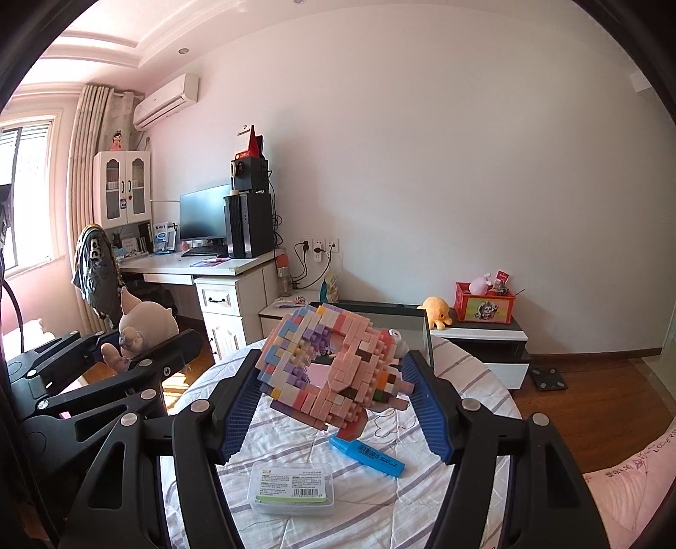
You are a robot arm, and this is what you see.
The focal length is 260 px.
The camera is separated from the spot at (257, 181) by 139.0cm.
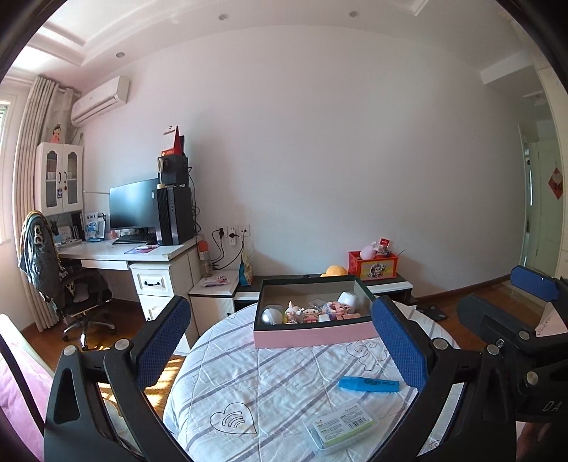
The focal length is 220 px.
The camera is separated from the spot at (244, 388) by 29.1cm.
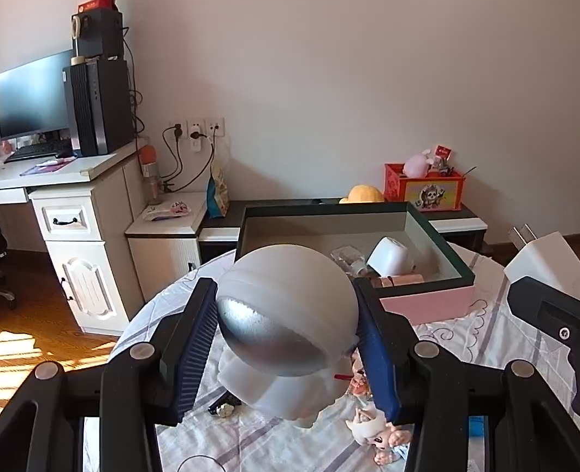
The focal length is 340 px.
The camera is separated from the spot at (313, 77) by 132.6cm.
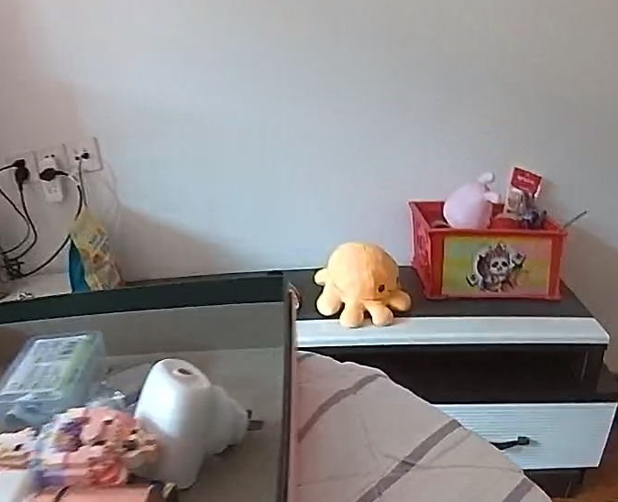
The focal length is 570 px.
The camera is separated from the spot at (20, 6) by 118.3cm.
